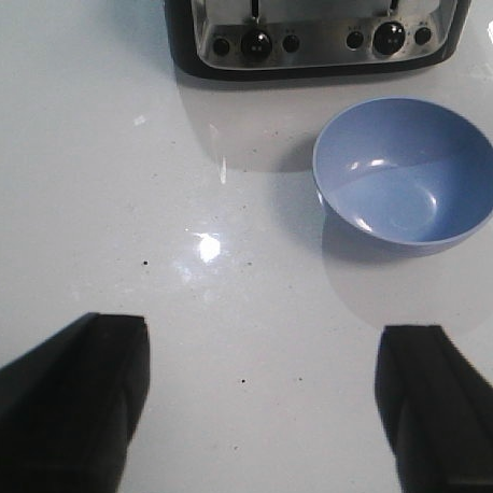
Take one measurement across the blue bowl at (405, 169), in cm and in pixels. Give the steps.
True size ≈ 13.3 cm
Edge pixels: (331, 120), (485, 223)
Size in pixels = √((485 - 331)² + (223 - 120)²) = 185 px
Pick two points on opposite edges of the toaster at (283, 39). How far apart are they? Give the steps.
True size ≈ 25.2 cm
Edge pixels: (169, 39), (458, 39)
Size in pixels = 458 - 169 = 289 px
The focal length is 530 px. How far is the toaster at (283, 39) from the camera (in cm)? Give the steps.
Depth = focal length · true size / size in pixels = 530 · 25.2 / 289 = 46.2 cm
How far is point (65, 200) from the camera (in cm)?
42.4
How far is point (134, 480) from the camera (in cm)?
31.7
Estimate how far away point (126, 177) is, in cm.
43.7
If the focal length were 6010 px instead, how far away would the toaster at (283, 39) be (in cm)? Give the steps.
Depth = focal length · true size / size in pixels = 6010 · 25.2 / 289 = 524.1 cm
